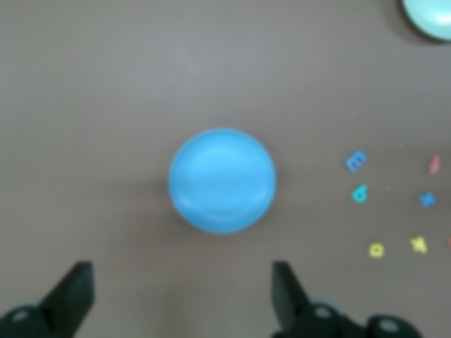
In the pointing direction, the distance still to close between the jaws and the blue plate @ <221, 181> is 417mm.
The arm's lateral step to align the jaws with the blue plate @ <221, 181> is 46mm to the right.
